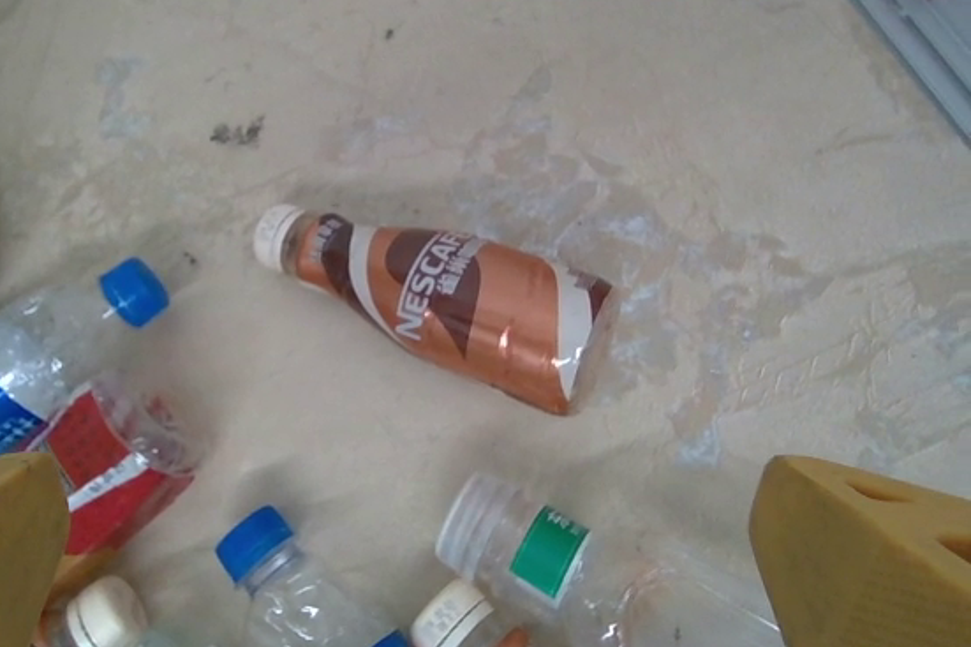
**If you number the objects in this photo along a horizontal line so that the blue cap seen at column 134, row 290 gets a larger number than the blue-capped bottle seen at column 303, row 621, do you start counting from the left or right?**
right

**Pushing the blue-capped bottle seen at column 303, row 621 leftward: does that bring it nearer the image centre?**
no

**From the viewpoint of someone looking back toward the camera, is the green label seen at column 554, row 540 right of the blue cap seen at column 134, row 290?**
no

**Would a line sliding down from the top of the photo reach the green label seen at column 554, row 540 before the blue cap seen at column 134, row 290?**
no

